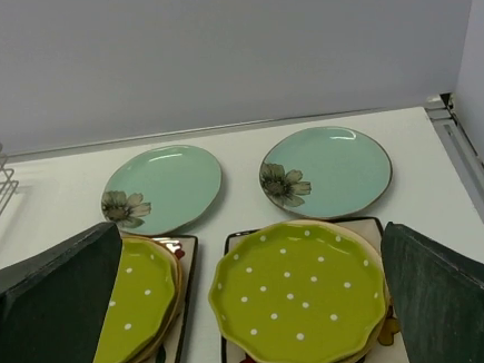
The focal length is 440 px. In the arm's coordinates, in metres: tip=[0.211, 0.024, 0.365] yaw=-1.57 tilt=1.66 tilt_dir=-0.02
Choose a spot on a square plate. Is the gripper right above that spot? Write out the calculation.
Square plate: at (386, 361)
Spot straight below the gripper: below the picture
Error right in the picture ≈ 0.084 m
Error up in the picture ≈ 0.098 m
Picture right, in the arm's axes = (cos(yaw), sin(yaw)) = (cos(-1.57), sin(-1.57)) = (0.001, -1.000)
Picture up, in the arm's axes = (-sin(yaw), cos(yaw)) = (1.000, 0.001)
Move = error right · picture right + error up · picture up = 0.084 · (0.001, -1.000) + 0.098 · (1.000, 0.001) = (0.098, -0.084) m
Goal = tip + move = (0.211, 0.024) + (0.098, -0.084) = (0.309, -0.060) m
Distance to move = √(0.098² + (-0.084)²) = 0.129 m
Lined up (within 0.02 m)? 0.129 ≥ 0.02, so no
